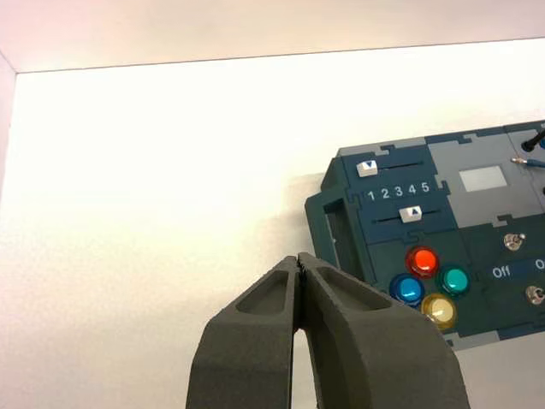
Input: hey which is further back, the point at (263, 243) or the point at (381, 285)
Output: point at (263, 243)
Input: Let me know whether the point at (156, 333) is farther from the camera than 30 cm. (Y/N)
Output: Y
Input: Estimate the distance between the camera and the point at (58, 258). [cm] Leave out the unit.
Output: 41.0
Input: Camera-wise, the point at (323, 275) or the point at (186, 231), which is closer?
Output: point at (323, 275)
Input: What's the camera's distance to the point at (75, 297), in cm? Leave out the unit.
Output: 39.8
